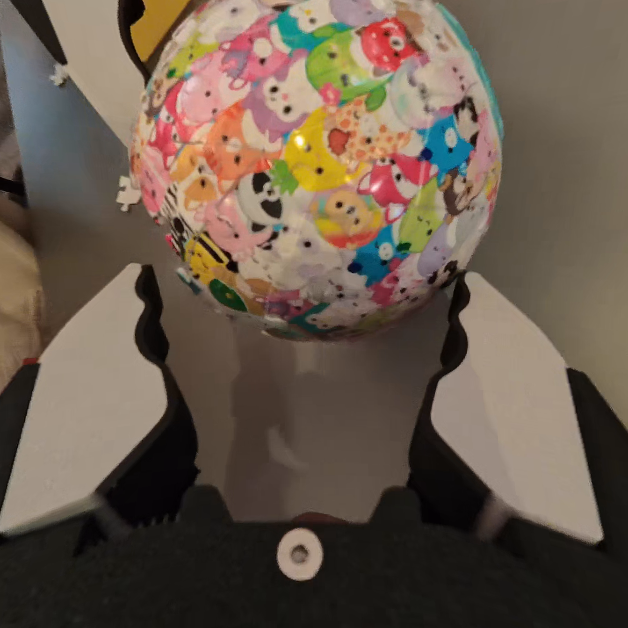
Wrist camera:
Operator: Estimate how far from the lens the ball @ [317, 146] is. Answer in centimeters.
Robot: 8.3 cm
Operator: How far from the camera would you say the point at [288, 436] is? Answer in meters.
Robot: 0.224 m
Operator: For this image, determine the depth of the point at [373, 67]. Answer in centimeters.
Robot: 8.2 cm
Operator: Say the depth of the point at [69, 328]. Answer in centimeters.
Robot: 9.0 cm
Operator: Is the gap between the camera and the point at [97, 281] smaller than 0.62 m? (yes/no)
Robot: yes
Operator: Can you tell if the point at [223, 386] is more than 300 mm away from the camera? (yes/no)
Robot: no
